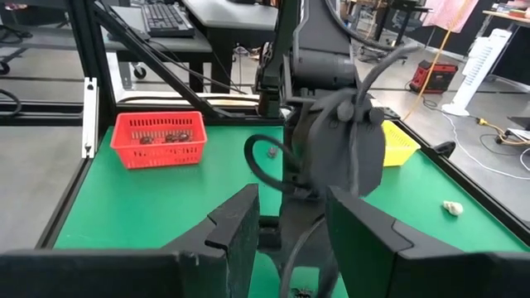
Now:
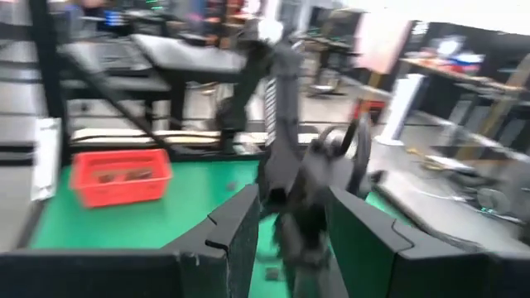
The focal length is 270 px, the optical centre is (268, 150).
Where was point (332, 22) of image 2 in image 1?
out of view
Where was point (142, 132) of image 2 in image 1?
[182, 94]
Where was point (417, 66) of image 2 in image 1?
[507, 20]
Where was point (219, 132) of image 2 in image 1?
[260, 94]
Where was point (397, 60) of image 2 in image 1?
[476, 13]
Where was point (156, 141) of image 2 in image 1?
[195, 103]
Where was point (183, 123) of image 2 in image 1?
[231, 88]
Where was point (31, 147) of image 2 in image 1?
[82, 107]
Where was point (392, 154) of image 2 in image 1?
[461, 125]
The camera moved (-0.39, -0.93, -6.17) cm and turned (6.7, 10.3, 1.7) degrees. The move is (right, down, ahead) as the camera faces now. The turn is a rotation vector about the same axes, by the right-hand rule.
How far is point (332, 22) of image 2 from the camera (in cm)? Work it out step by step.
In image 1: out of view, so can't triangulate
Depth by eye: about 456.9 cm
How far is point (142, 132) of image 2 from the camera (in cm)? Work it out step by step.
In image 1: (182, 94)
Lens distortion: small
With the camera's turn undone = (182, 94) rotated by (-6.7, -10.3, -1.7) degrees = (125, 127)
Disparity in x = 125 - 142 = -17 px
Pixels from centre = 125 - 268 = -143 px
Depth = (focal length * move right - pixels from centre * move ahead) / disparity = (270 * (-0.39) - (-143) * (-6.17)) / (-17) = (-105.3 - 882.31) / (-17) = -987.61 / (-17) = 58.1 cm
